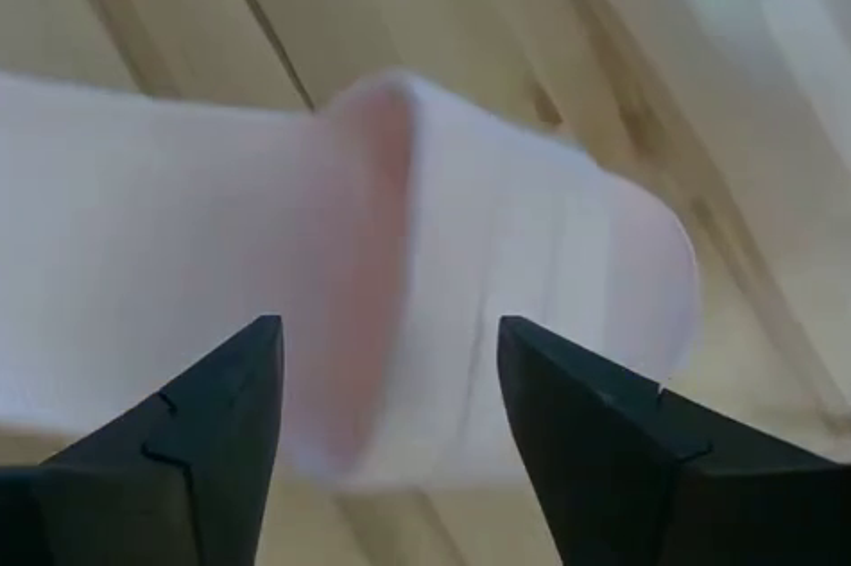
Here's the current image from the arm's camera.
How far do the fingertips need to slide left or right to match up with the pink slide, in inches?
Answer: 3.2 inches left
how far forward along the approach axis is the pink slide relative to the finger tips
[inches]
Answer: 1.3 inches
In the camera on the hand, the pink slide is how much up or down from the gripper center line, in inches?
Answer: 0.4 inches up
